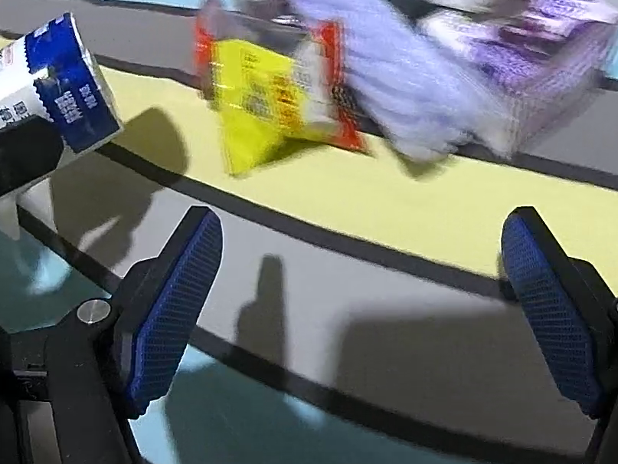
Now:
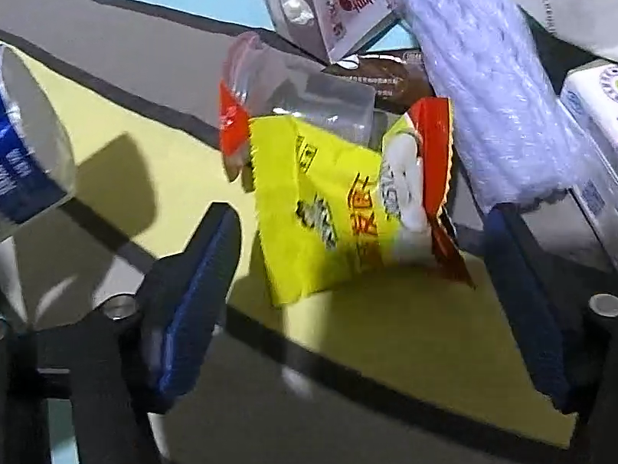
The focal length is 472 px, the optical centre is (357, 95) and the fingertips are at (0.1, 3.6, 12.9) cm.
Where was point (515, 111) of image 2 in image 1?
[391, 54]
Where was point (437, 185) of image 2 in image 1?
[333, 74]
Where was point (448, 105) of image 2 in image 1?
[336, 28]
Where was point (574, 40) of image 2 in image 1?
out of view
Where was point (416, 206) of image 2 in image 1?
[320, 87]
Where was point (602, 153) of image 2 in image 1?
[451, 62]
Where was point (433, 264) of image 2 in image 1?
[337, 125]
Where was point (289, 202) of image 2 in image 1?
[239, 97]
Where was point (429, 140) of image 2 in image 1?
[326, 47]
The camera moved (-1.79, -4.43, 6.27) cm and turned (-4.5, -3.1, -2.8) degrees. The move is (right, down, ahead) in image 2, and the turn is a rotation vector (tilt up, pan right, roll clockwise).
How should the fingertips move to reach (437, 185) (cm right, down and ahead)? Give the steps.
Match in image 1: (333, 74)
Lens distortion: small
Corrected for the turn = (333, 74) rotated by (4.5, 3.1, 2.8) degrees = (360, 36)
Parallax in y = 36 - 185 = -149 px
Pixels from centre = 36 - 95 = -59 px
Depth = (focal length * move down - pixels from centre * move ahead) / parallax = (472 * (-4.43) - (-59) * 6.27) / (-149) = (-2090.96 - (-369.93)) / (-149) = -1721.03 / (-149) = 11.6 cm
Right of the camera = (x - centre x) * depth / focal length = (437 - 357) * 11.6 / 472 = 2.0 cm
Down from the camera = (y - centre y) * depth / focal length = (185 - 95) * 11.6 / 472 = 2.2 cm
From the fingertips = (right, down, depth) - fingertips = (2.0, 2.2, 11.6) - (0.1, 3.6, 12.9) = (1.9, -1.4, -1.3) cm
Would the fingertips close on that exact spot? maybe
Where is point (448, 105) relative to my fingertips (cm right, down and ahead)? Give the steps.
Match in image 1: (336, 28)
Lens distortion: small
Corrected for the turn = (336, 28) rotated by (4.5, 3.1, 2.8) degrees = (366, -11)
Parallax in y = -11 - 105 = -116 px
Pixels from centre = -11 - 95 = -106 px
Depth = (focal length * move down - pixels from centre * move ahead) / parallax = (472 * (-4.43) - (-106) * 6.27) / (-116) = (-2090.96 - (-664.62)) / (-116) = -1426.34 / (-116) = 12.3 cm
Right of the camera = (x - centre x) * depth / focal length = (448 - 357) * 12.3 / 472 = 2.4 cm
Down from the camera = (y - centre y) * depth / focal length = (105 - 95) * 12.3 / 472 = 0.3 cm
From the fingertips = (right, down, depth) - fingertips = (2.4, 0.3, 12.3) - (0.1, 3.6, 12.9) = (2.3, -3.3, -0.6) cm
Would the fingertips close on that exact spot? no
